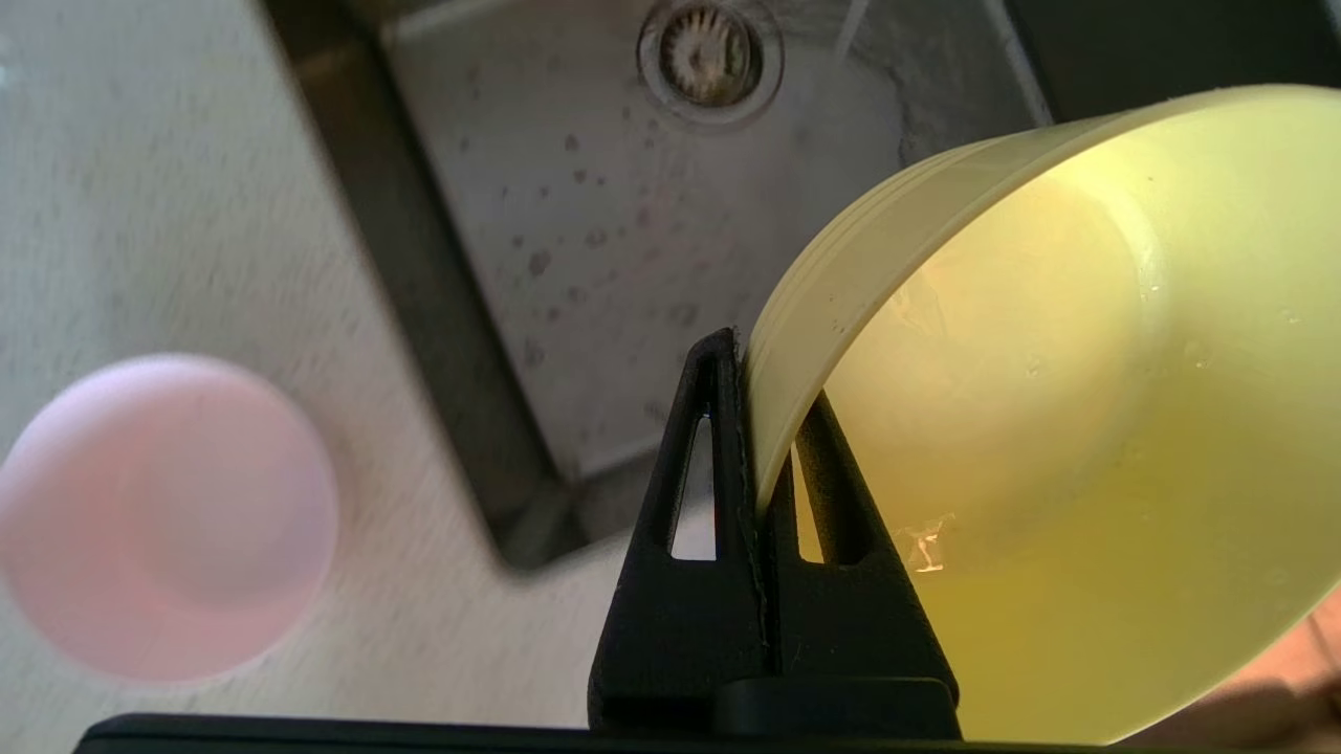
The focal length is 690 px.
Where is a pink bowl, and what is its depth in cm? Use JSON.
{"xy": [157, 518], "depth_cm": 28.4}
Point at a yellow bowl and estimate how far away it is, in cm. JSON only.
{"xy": [1047, 439], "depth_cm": 18.0}
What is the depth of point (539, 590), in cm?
30.4
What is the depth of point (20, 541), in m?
0.251
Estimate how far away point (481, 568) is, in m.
0.302
